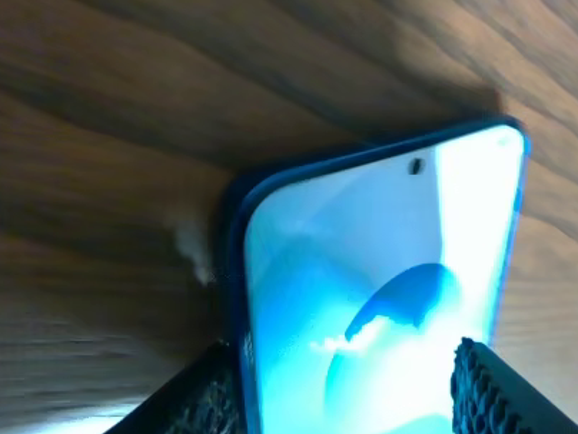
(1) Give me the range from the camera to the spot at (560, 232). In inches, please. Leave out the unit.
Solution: 5.5
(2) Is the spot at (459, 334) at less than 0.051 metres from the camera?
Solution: no
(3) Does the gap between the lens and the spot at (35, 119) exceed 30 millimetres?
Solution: yes
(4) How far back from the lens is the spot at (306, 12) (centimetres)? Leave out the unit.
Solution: 7.8
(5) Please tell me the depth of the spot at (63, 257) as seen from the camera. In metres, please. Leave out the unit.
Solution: 0.076
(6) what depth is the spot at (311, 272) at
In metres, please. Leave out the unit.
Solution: 0.085
